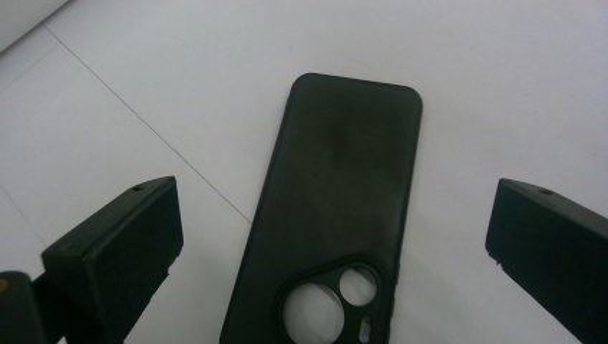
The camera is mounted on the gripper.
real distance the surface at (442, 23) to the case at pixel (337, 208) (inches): 5.7
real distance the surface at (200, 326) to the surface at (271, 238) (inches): 2.3
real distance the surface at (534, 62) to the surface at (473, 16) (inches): 1.9
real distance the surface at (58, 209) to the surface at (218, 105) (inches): 4.7
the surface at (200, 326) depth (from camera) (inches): 6.4
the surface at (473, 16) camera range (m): 0.204
